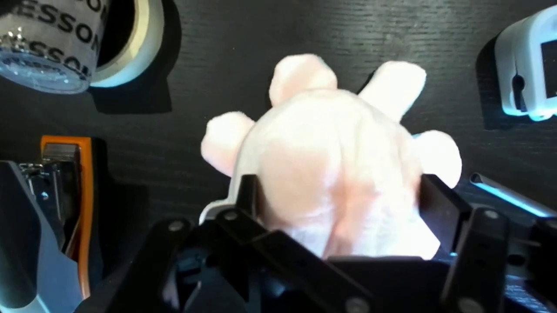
Seen from the camera, of pixel <465, 28> and the plushy near <313, 130> the further one is pixel <465, 28>.
Of pixel <85, 61> and pixel <320, 165>, the one nearer the lens is pixel <320, 165>.
Measured point to point, the plushy near <313, 130> and pixel <503, 29> are 16.1 cm apart.
